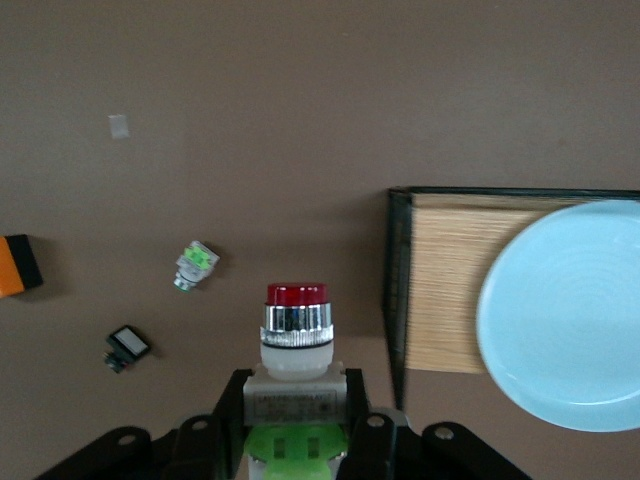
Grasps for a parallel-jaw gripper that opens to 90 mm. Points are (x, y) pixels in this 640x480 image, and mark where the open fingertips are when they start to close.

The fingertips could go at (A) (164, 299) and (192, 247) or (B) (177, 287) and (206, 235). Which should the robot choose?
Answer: B

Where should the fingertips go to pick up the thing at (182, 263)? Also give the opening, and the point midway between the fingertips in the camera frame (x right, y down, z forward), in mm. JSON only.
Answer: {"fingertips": [[179, 253], [216, 280]], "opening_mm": 60, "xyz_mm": [-165, 30, 512]}

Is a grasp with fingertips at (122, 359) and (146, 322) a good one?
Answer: Yes

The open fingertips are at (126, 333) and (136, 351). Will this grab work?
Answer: No

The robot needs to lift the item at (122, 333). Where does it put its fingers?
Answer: [[113, 318], [151, 365]]

